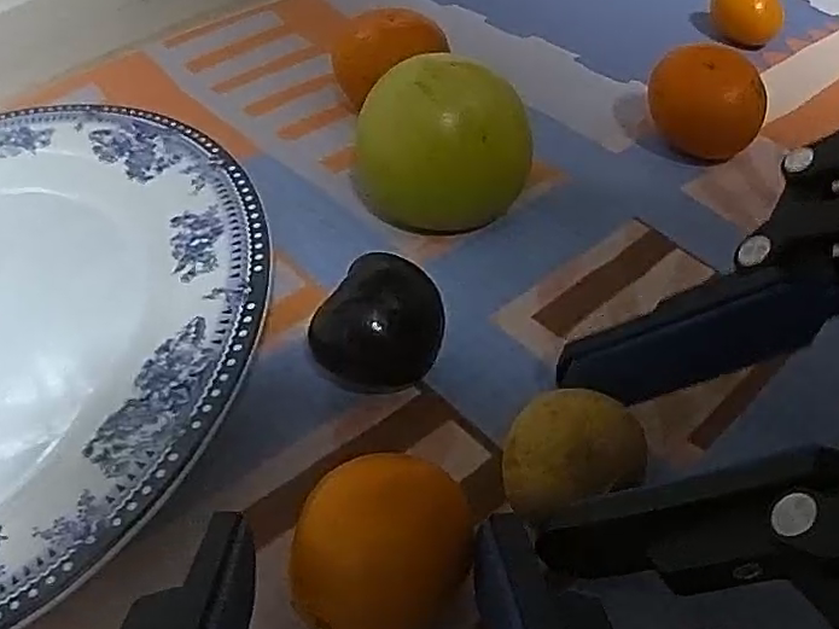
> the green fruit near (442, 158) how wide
approx. 4.6 centimeters
